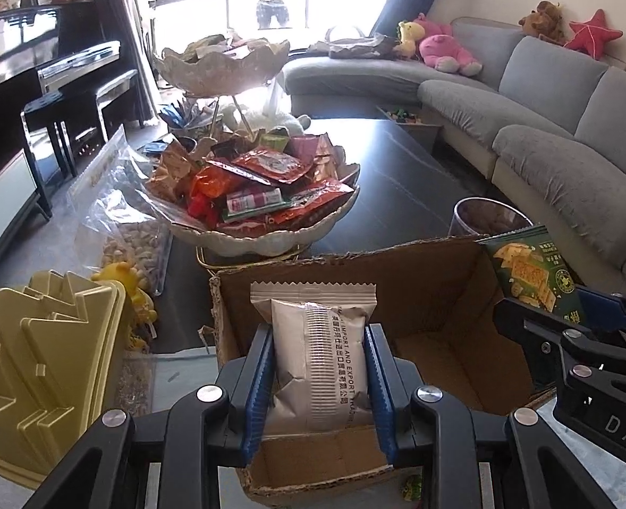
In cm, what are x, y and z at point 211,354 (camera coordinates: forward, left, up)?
(33.4, 11.1, -10.9)

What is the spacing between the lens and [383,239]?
49.5 centimetres

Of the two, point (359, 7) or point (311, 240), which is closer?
point (311, 240)

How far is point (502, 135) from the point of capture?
1.027 metres

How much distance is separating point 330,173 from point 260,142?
13.0 cm

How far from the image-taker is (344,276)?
0.793ft

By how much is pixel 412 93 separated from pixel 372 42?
1.745ft

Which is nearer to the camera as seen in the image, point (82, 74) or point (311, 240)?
point (311, 240)

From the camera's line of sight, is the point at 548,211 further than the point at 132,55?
No

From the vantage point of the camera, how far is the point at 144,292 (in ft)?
1.225

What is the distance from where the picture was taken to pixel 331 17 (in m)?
3.172

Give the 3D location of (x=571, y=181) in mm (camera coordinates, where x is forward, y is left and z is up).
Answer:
(745, -784, 220)

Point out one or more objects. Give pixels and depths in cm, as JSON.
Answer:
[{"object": "silver packet", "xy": [318, 357], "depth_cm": 10.4}, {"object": "box", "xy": [429, 309], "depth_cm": 30.8}, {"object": "bowl", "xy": [270, 240], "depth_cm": 32.6}, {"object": "table", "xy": [408, 176], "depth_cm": 65.3}]

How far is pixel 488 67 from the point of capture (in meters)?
1.657

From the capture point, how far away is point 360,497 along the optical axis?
0.741ft

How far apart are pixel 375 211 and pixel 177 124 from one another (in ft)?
1.576

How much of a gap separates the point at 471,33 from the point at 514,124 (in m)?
1.367

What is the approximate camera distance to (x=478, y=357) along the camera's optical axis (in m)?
0.288
